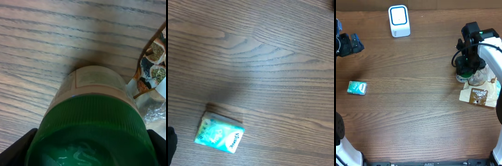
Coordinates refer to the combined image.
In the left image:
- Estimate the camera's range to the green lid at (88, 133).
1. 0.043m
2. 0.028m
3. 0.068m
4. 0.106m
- 3
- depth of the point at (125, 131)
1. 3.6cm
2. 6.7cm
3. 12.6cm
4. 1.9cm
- 2
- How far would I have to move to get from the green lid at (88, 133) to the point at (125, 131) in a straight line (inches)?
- 0.7in
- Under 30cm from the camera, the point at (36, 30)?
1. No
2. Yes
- 2
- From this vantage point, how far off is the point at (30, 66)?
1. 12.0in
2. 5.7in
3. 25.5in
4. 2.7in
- 2
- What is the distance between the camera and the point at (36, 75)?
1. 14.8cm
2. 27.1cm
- 1
